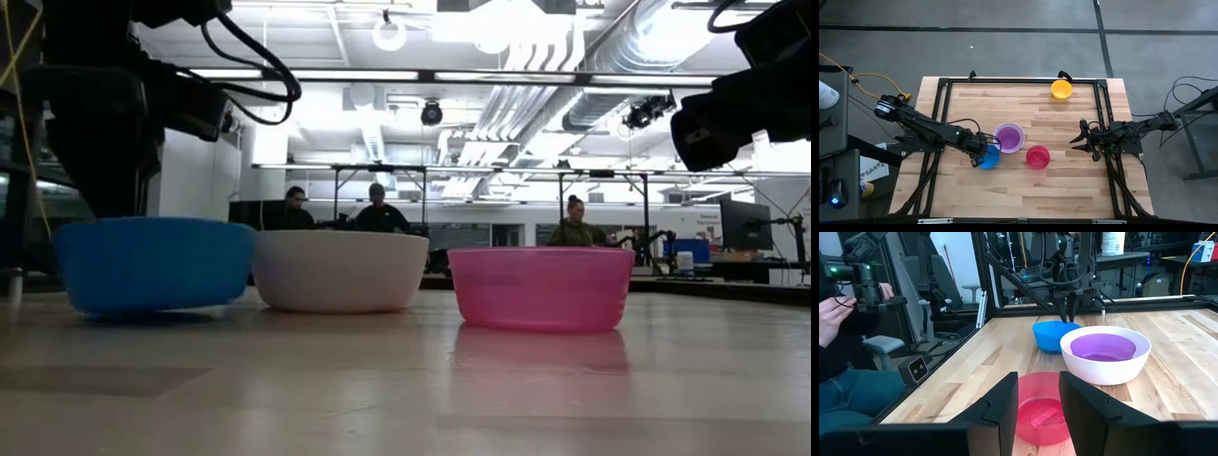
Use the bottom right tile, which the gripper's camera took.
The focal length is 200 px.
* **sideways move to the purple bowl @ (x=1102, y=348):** right: 17 cm
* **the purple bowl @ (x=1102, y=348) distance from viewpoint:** 44 cm
